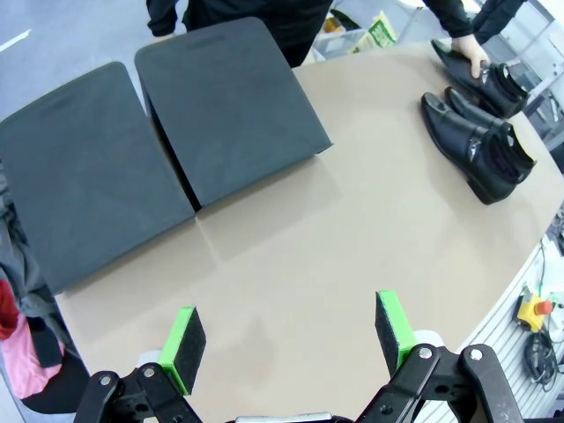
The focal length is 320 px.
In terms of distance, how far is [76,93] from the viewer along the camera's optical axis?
34.7 cm

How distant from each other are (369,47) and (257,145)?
1.775m

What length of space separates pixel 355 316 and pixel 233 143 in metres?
0.303

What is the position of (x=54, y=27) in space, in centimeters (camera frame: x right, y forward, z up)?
(-153.4, 147.1, 127.3)

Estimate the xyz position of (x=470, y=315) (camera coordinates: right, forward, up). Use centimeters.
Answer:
(33.6, 48.7, -17.5)

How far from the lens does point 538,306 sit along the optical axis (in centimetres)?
60.1

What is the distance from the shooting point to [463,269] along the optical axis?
1.690ft

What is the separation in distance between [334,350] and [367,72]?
55.4 cm

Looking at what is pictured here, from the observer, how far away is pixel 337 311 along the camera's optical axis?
0.447m

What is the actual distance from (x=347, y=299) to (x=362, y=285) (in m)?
0.032

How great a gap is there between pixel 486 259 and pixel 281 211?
0.414 meters

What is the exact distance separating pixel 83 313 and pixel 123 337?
0.226ft

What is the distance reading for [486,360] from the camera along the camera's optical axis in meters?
0.080

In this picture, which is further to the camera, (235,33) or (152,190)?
(235,33)

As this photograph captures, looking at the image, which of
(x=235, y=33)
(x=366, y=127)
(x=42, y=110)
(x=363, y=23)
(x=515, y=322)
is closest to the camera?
(x=42, y=110)

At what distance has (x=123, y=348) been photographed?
36.8 centimetres

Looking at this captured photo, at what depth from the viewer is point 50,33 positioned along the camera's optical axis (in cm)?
145.2

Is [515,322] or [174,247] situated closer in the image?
[174,247]

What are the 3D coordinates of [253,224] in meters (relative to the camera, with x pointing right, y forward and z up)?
(-0.043, 0.466, -0.010)

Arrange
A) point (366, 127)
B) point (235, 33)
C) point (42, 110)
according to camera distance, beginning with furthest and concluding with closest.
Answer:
point (366, 127) → point (235, 33) → point (42, 110)

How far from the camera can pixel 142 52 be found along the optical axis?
384 millimetres

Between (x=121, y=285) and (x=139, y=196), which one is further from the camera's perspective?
(x=121, y=285)

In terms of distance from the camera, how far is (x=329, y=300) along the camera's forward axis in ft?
1.478
